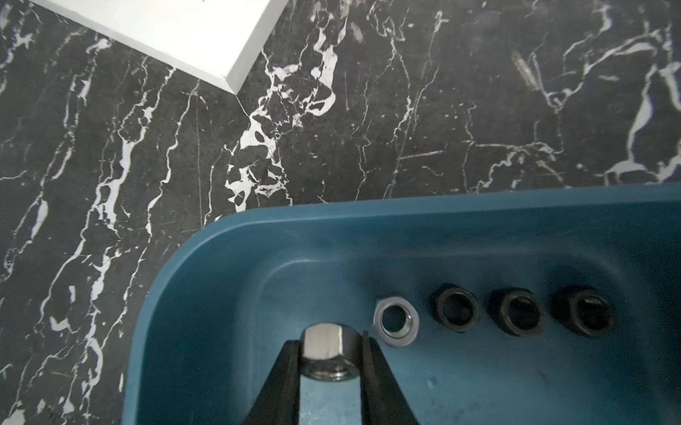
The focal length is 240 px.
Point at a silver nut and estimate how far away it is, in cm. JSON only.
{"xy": [330, 341], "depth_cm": 8.1}
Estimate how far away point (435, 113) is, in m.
0.16
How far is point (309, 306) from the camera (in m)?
0.14
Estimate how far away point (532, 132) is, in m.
0.15
